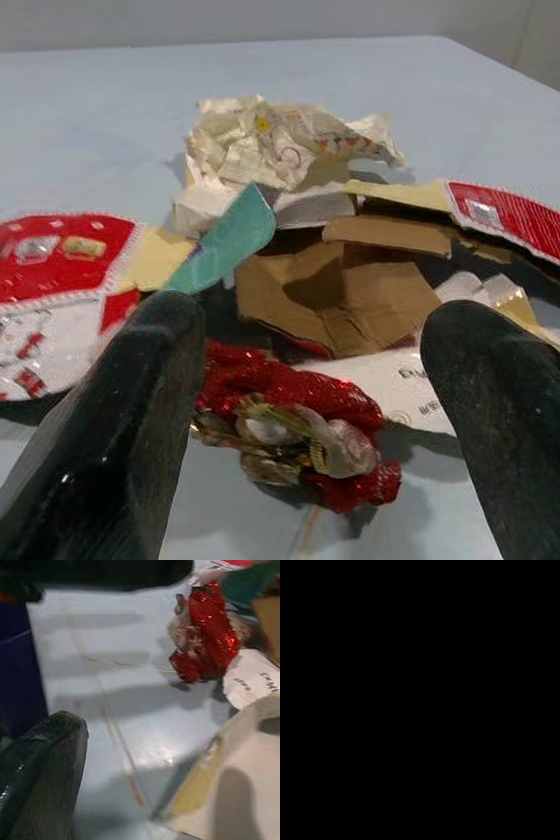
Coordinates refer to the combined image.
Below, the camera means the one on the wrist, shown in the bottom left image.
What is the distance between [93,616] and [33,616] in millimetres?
55

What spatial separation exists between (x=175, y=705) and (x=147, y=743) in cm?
3.5

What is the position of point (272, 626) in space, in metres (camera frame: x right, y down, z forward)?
(0.091, -0.051, 0.230)

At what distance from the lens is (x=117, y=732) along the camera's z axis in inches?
7.72

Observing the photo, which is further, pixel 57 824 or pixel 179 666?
pixel 179 666

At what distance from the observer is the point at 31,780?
0.068 metres

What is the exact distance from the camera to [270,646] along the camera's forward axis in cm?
22.7

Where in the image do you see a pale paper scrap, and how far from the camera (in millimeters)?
(262,788), 149 millimeters

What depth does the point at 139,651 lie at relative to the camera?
0.858 ft

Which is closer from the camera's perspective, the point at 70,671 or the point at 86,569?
the point at 86,569

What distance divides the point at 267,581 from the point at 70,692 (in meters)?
0.160

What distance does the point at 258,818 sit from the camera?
5.44 inches

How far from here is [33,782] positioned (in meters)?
0.069

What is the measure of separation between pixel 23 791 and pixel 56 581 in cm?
11.0

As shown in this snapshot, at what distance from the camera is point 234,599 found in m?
0.273

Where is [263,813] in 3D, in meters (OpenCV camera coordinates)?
(0.051, 0.047, 0.139)

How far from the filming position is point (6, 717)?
33.95 inches
